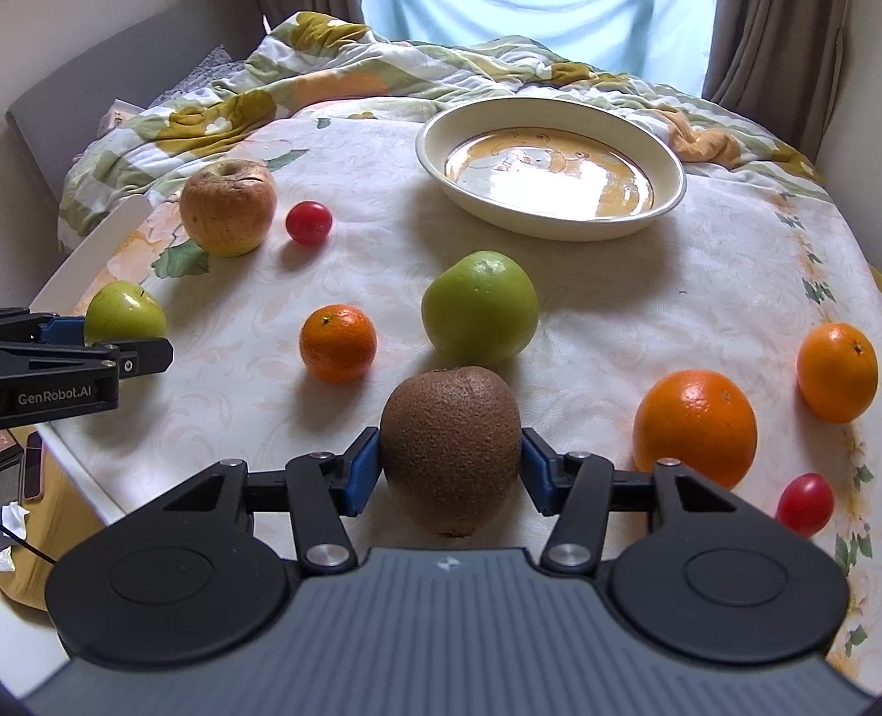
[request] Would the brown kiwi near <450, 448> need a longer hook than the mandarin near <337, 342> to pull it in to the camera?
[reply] No
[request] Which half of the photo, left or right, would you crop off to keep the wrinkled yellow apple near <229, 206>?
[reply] Right
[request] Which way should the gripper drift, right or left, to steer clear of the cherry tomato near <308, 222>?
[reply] Right
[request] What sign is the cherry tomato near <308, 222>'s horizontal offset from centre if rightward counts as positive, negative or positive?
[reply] Negative
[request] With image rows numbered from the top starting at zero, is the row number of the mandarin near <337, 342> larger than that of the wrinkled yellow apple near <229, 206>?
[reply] Yes
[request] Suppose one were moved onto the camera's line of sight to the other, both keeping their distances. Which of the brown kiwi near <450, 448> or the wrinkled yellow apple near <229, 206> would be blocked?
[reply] The wrinkled yellow apple
